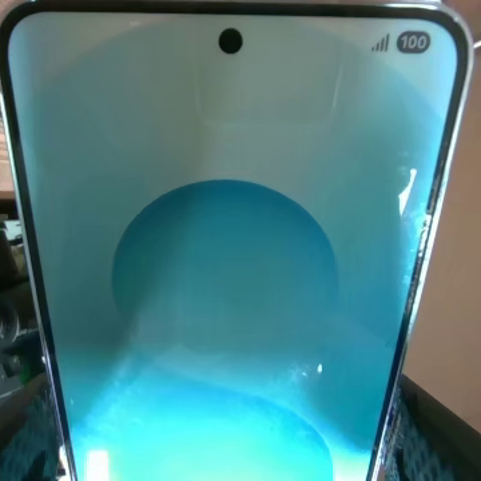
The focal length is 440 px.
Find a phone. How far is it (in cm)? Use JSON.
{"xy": [230, 128], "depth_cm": 6.8}
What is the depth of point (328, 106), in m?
0.07
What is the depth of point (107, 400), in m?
0.09
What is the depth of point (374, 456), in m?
0.09
